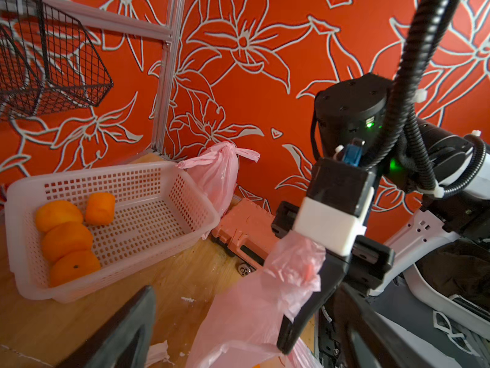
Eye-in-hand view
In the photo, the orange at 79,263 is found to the left of the gripper.
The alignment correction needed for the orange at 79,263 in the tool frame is 30.0cm to the left and 21.0cm down.
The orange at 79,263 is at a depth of 37.2cm.
